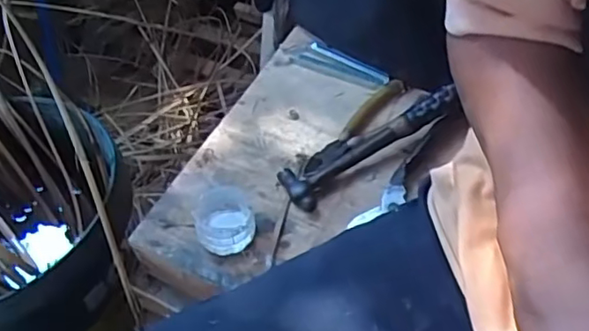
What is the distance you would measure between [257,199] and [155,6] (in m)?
0.767

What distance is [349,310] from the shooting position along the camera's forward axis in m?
0.401

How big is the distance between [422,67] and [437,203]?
0.285 meters

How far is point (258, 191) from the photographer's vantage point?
1.959 ft

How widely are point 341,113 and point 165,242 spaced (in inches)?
9.58

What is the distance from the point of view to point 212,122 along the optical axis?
1065 mm

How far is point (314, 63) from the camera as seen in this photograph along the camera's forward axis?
708 mm

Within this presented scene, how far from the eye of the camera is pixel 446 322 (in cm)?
38.5

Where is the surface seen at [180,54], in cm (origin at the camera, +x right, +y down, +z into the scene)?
(-24.1, -23.6, 122.7)

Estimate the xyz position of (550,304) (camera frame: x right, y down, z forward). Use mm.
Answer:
(100, 54, 237)

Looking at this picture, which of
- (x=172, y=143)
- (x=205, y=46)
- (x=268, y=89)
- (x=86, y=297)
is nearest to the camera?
(x=86, y=297)

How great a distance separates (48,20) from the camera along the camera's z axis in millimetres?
1281

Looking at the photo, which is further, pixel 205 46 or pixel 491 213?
pixel 205 46

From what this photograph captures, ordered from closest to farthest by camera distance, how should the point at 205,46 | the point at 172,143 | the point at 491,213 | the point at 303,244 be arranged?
1. the point at 491,213
2. the point at 303,244
3. the point at 172,143
4. the point at 205,46

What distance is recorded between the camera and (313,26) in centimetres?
70.3

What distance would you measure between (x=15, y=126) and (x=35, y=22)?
26.25 inches

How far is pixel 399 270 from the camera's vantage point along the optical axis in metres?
0.399

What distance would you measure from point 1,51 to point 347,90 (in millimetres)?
416

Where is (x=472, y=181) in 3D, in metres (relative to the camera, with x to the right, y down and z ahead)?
(0.119, 0.011, 0.401)

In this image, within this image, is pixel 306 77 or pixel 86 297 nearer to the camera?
pixel 86 297

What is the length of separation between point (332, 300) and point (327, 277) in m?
0.019

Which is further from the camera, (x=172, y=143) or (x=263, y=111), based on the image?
(x=172, y=143)

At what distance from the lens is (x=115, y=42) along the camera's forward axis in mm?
1205
